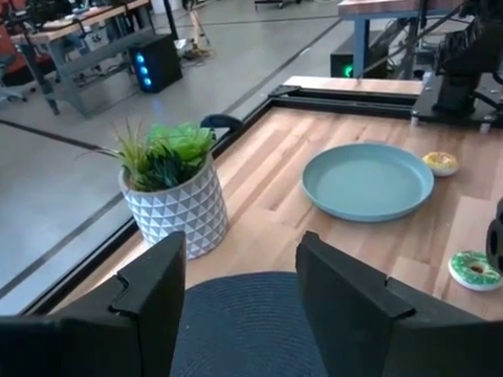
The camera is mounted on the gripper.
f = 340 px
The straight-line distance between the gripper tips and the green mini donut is 38 cm.
